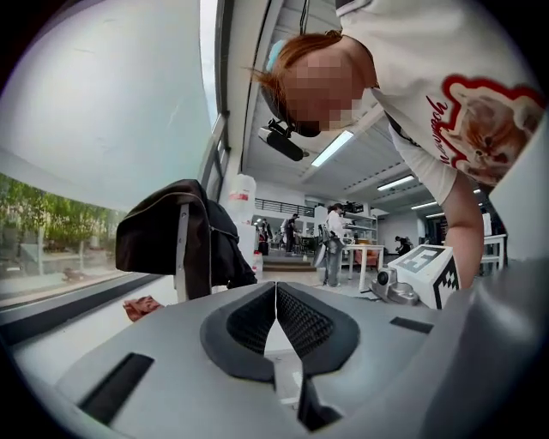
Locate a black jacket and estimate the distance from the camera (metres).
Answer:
(198, 244), 0.245 metres

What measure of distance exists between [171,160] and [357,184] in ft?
17.544

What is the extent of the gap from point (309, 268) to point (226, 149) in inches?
150.28

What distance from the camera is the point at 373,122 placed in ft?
5.703

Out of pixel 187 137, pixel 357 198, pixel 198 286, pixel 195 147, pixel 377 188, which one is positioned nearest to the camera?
pixel 198 286

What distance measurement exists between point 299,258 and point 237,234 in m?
4.006

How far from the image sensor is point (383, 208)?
189.86 inches

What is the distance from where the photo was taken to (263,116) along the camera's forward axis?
7.080 feet

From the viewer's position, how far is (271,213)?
514.3cm

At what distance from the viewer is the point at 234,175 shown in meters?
2.643

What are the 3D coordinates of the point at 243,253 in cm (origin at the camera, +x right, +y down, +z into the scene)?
(-28.7, 32.9, 108.1)

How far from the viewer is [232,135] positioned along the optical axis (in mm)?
2341

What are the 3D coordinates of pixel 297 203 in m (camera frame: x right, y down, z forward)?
(0.896, -0.520, 5.363)

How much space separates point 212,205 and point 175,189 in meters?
0.169

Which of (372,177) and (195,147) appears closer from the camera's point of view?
(195,147)

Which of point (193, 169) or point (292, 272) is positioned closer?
point (193, 169)

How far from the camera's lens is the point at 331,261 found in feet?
7.359

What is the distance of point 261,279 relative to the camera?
2394 mm
